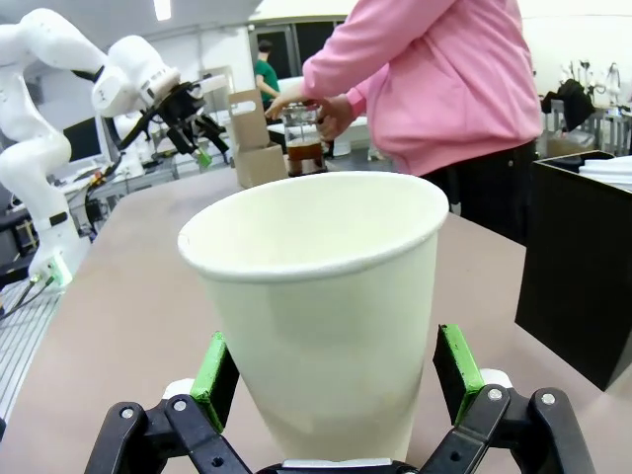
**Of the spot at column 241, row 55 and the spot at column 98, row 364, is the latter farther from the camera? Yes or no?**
no

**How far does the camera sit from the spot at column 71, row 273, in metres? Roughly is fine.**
0.80 m

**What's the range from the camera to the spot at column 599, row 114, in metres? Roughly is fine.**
3.19 m

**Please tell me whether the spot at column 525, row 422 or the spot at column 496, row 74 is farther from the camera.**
the spot at column 496, row 74

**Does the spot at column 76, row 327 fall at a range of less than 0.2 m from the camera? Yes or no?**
no

